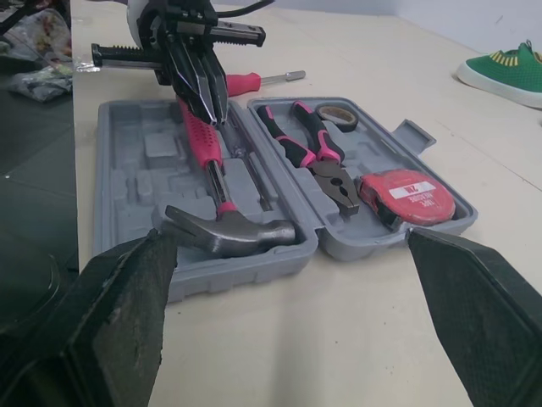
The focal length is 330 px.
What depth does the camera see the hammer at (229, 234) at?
7 inches
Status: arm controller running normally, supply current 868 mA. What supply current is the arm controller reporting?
The arm controller reports a supply current of 868 mA.
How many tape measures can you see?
Just one
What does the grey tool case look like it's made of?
Hard plastic
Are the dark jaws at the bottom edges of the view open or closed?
They are open
